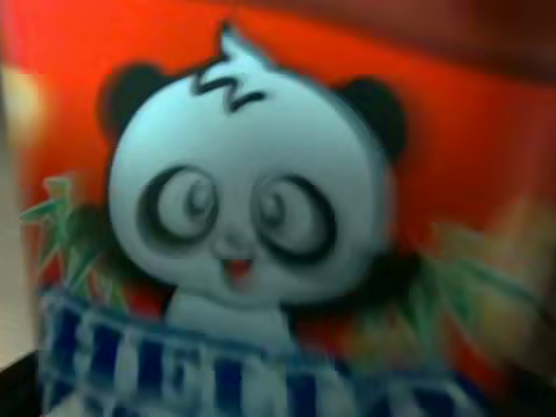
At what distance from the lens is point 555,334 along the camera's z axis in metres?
0.15

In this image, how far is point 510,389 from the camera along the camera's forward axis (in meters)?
0.06

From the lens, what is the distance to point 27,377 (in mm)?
61

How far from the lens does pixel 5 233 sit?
0.18 m

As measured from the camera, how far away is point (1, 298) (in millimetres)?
204
